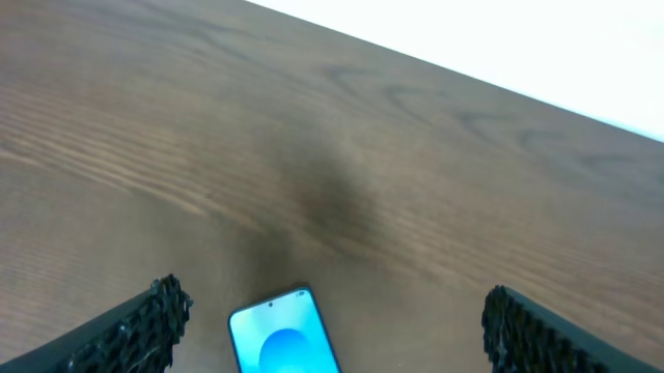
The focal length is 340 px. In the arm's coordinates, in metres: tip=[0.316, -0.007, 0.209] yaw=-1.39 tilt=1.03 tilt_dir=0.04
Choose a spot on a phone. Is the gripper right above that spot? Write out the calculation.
Phone: pixel (282, 345)
Spot straight below the gripper: (274, 363)
Error right in the image ≈ 0.006 m
Error up in the image ≈ 0.013 m
Image right, in the arm's axes = (cos(yaw), sin(yaw)) = (cos(-1.39), sin(-1.39)) = (0.180, -0.984)
Image up, in the arm's axes = (-sin(yaw), cos(yaw)) = (0.984, 0.180)
Move = error right × image right + error up × image up = 0.006 × (0.180, -0.984) + 0.013 × (0.984, 0.180) = (0.014, -0.004) m
New position = tip + move = (0.316, -0.007) + (0.014, -0.004) = (0.330, -0.011) m
Distance to move = √(0.014² + (-0.004)²) = 0.015 m
Lined up (within 0.02 m)? 0.015 < 0.02, so yes
